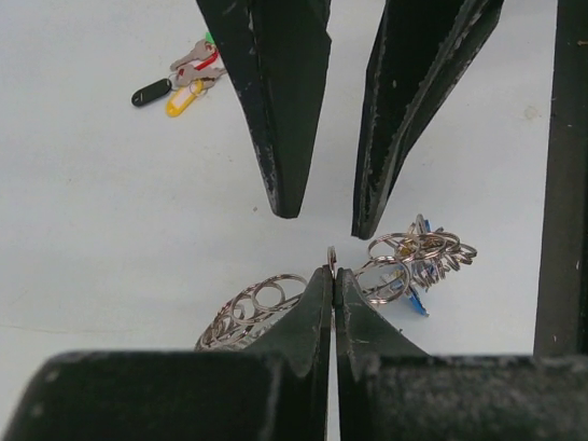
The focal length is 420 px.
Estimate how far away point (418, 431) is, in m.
0.031
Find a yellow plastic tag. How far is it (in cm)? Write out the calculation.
Location: (185, 95)
Opposite edges: (167, 113), (200, 80)
Apparent size = sqrt((200 - 167)^2 + (113 - 80)^2) = 47 px
Real size ≈ 4.8 cm
Distance from the camera = focal length * real size / apparent size = 420 * 4.8 / 47 = 42.9 cm
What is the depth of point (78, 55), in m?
0.482
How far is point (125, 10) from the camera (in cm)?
48.2
